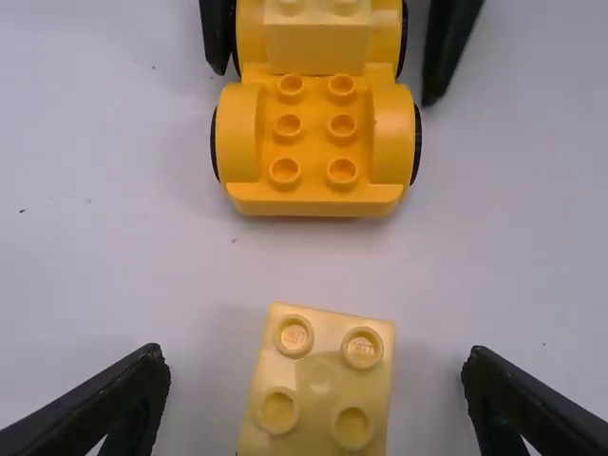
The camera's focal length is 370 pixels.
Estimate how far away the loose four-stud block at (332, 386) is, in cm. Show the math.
Physical span ≈ 3.2 cm
Edges: (253, 378), (391, 392)
Apparent span = √((391 - 253)² + (392 - 378)²) = 139 px
Depth = focal length · physical span / apparent span = 370 · 3.2 / 139 = 8.5 cm
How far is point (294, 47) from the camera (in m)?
0.114
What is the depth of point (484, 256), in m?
0.119
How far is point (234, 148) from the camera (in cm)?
10.4
